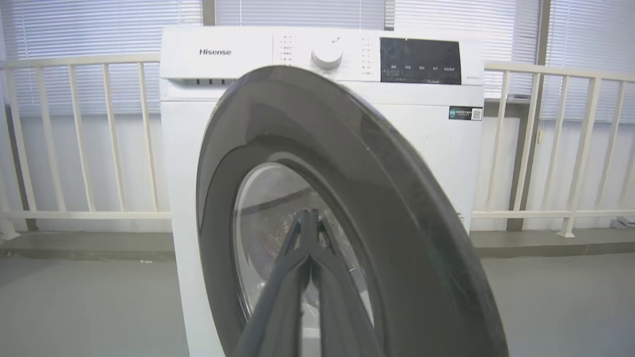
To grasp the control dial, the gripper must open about 5.4 centimetres.
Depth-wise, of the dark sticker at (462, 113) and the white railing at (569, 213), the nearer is the dark sticker.
